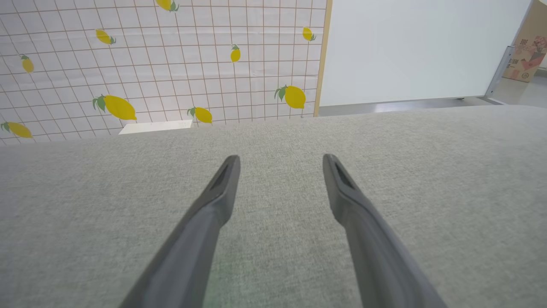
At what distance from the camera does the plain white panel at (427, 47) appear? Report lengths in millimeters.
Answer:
976
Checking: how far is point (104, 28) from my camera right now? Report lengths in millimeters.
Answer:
553
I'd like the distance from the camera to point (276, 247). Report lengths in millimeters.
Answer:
113
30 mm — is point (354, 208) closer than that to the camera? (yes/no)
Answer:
no
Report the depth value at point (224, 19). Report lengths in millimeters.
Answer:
603
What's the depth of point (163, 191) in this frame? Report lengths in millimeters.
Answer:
150
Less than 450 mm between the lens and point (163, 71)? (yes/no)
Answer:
no
